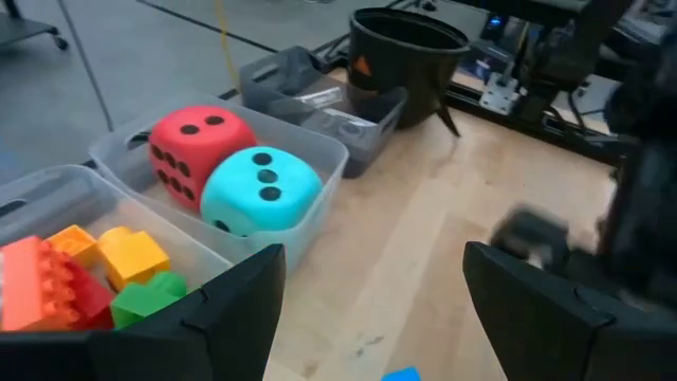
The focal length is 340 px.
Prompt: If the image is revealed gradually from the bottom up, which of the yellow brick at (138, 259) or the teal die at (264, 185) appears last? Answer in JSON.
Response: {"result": "the teal die"}

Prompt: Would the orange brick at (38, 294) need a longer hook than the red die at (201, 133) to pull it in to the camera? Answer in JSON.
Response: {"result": "no"}

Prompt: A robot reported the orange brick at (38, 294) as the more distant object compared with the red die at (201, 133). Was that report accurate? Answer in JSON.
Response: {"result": "no"}

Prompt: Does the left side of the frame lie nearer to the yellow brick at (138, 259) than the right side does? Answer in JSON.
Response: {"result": "yes"}

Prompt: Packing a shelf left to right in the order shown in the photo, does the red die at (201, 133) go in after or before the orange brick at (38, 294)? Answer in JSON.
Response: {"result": "after"}

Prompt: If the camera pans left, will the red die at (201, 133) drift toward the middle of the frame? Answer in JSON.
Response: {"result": "yes"}

